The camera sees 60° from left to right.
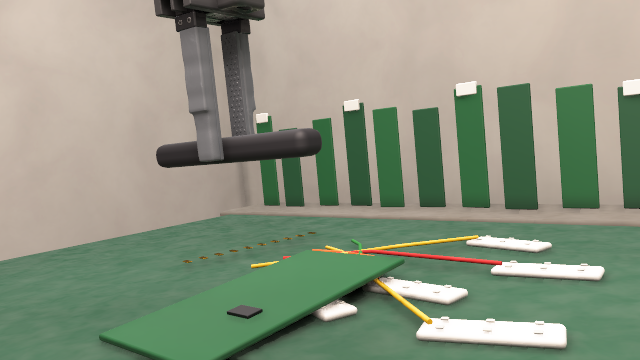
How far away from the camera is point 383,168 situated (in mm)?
1497

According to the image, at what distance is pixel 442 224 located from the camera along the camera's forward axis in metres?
1.146

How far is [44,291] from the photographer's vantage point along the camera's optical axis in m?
0.868

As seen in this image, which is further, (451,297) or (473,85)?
(473,85)

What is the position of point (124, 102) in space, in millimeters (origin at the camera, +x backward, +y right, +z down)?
(-2136, -760, -301)

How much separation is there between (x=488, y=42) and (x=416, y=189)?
55.0 cm

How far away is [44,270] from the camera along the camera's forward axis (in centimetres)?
104.6

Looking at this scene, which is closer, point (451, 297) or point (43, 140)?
point (451, 297)

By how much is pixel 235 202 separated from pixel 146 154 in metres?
0.496

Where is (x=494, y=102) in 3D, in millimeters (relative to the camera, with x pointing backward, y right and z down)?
(-1722, 547, -243)

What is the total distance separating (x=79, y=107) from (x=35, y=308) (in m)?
1.399

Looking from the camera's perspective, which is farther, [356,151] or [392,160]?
[356,151]

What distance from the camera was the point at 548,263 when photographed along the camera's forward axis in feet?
2.311

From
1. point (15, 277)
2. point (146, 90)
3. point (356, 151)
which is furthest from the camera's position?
point (146, 90)

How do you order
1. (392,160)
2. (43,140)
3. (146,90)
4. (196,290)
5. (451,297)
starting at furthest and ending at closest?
(146,90) → (43,140) → (392,160) → (196,290) → (451,297)

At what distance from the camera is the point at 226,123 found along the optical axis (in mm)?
2505

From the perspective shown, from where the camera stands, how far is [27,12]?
73.96 inches

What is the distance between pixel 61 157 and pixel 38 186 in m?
0.129

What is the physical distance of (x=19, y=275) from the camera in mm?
1019

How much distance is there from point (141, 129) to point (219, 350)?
5.978 feet

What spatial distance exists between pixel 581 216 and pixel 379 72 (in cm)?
106.3

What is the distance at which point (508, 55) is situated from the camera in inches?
65.98

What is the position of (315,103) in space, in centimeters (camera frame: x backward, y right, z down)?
(-221.8, -1.8, -30.9)
